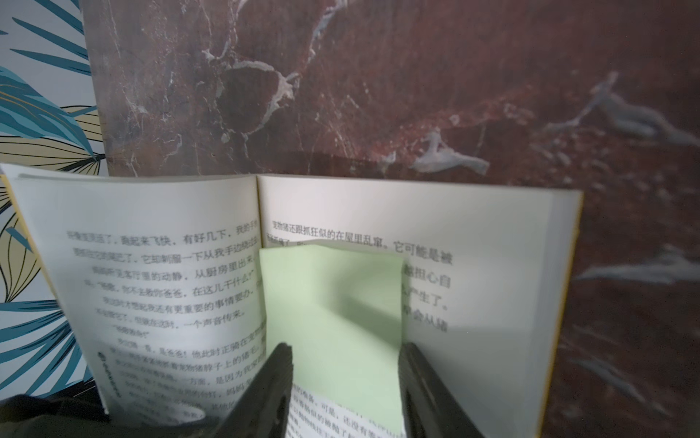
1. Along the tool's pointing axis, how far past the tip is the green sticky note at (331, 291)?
2.1 cm more.
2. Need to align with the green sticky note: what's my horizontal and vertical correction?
It needs 0.6 cm left and 1.1 cm up.
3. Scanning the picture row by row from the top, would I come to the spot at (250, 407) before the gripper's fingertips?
No.
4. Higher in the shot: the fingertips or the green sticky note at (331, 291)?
The green sticky note at (331, 291) is higher in the shot.
